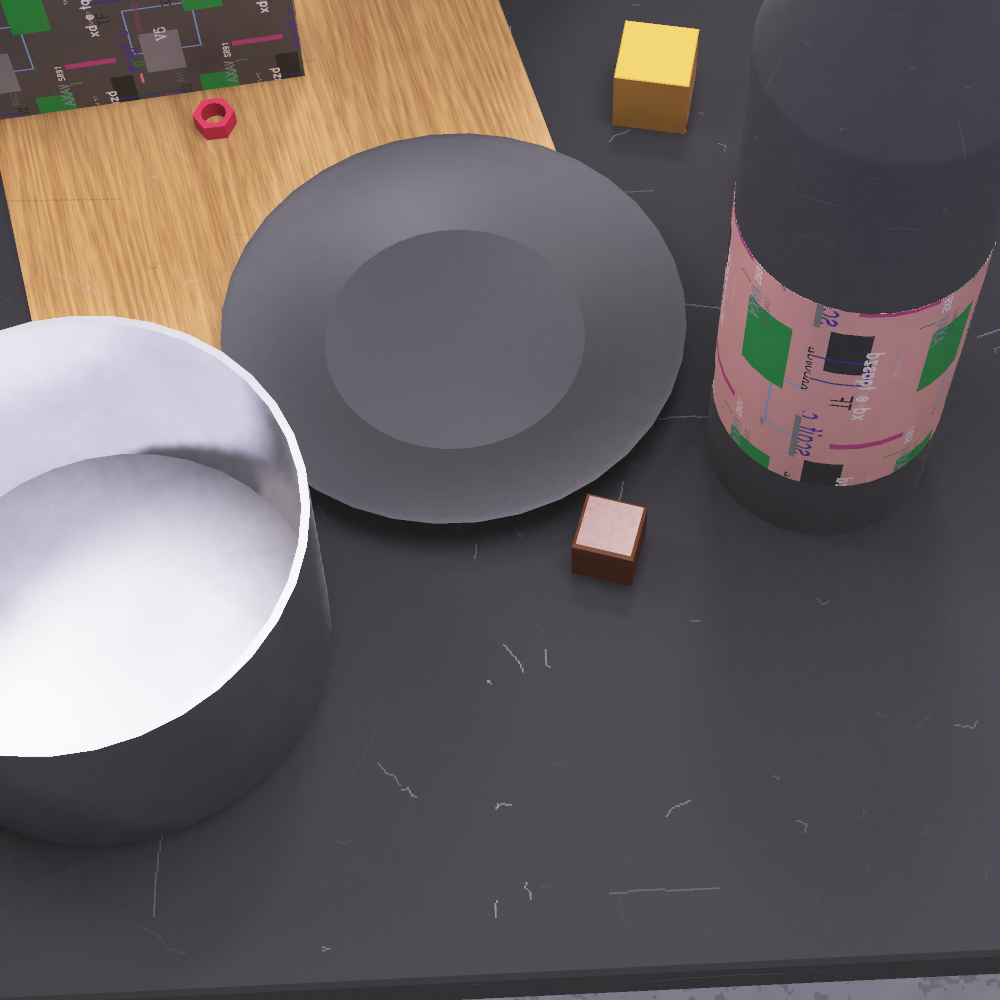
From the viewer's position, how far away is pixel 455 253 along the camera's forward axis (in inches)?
33.27

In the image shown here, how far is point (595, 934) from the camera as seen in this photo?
0.71 metres

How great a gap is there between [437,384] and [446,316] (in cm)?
3.3

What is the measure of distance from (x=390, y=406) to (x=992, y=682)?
0.26 meters

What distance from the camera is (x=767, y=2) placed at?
60.5 cm

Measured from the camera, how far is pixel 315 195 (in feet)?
2.78

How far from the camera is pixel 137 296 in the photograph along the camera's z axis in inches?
33.24

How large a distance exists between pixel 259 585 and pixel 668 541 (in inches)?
6.29

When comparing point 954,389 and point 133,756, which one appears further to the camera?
point 954,389

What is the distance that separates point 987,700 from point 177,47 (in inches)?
17.20

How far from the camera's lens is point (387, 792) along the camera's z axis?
0.74 meters

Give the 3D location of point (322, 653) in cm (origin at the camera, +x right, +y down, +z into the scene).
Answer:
(-6.6, 5.7, 74.6)

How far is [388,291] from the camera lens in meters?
0.84

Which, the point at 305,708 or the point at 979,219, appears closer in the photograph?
the point at 979,219

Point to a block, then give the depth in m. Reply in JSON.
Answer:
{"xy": [655, 77], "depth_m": 0.854}

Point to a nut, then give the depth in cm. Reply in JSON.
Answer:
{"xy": [214, 110], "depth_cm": 88.6}

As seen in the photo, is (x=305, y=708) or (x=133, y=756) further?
(x=305, y=708)

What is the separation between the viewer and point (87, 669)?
2.489ft

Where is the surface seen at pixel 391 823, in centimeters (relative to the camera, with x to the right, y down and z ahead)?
(-4.0, 11.8, 73.3)
